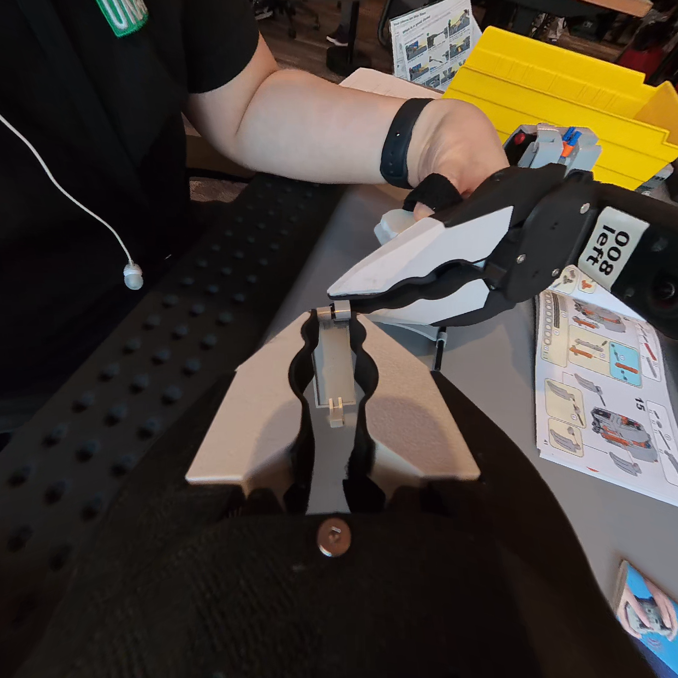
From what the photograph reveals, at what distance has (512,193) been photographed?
0.459ft

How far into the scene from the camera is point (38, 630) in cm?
12.8

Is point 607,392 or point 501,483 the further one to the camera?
point 607,392

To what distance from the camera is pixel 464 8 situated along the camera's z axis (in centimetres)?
110.1

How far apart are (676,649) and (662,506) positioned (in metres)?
0.085

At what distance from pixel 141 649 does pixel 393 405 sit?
0.213ft

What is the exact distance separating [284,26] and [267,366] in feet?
12.321

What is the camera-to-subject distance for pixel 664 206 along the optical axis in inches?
5.54

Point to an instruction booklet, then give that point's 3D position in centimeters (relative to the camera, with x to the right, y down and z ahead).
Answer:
[601,381], at (24.0, 3.9, 25.9)

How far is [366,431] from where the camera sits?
74 millimetres

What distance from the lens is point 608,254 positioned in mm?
159

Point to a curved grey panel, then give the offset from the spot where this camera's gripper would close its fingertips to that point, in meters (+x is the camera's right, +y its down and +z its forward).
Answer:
(333, 367), offset (-0.002, 0.029, 0.009)

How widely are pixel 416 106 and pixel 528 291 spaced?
0.548 feet

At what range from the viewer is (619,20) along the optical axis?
358.3 centimetres

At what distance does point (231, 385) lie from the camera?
0.292ft

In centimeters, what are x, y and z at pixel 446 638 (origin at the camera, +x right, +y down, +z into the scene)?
(1.5, 4.2, 4.0)

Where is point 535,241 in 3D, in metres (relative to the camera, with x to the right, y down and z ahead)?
(0.111, -0.055, 0.161)

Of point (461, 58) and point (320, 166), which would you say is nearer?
point (320, 166)

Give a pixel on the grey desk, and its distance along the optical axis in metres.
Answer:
[491, 381], 0.247 metres

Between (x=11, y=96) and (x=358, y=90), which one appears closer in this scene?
(x=11, y=96)
